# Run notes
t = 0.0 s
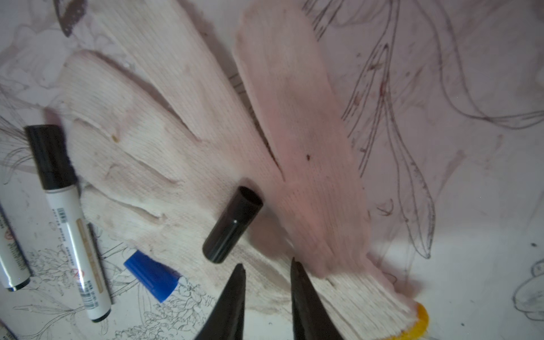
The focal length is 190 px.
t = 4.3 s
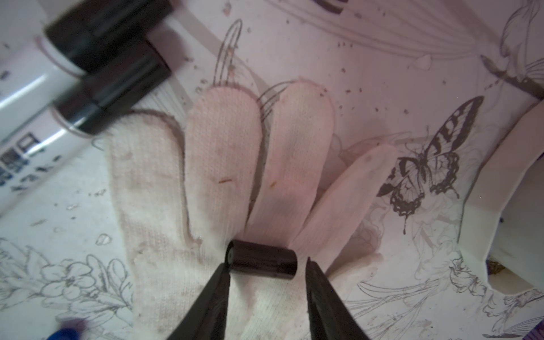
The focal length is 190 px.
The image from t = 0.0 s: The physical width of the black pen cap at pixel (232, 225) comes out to 1.3cm.
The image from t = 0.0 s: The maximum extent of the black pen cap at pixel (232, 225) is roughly 3.9cm.
